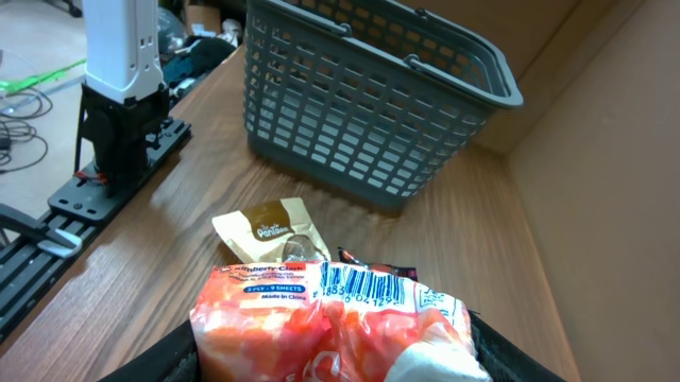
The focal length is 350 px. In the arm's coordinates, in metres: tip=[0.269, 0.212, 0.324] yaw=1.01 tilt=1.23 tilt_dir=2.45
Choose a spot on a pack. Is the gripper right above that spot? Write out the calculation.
Pack: pixel (319, 324)
Where the gripper would land: (335, 316)
Error right in the image: about -0.009 m
Error up in the image: about -0.009 m
Image right, in the arm's axes = (cos(yaw), sin(yaw)) = (cos(1.01), sin(1.01)) = (0.532, 0.847)
Image up, in the arm's axes = (-sin(yaw), cos(yaw)) = (-0.847, 0.532)
Move = error right * image right + error up * image up = -0.009 * (0.532, 0.847) + (-0.009) * (-0.847, 0.532) = (0.003, -0.012) m
Target = tip + move = (0.269, 0.212) + (0.003, -0.012) = (0.272, 0.200) m
Distance to move = sqrt(0.003^2 + (-0.012)^2) = 0.012 m
Lined up (within 0.02 m)? 0.012 < 0.02, so yes
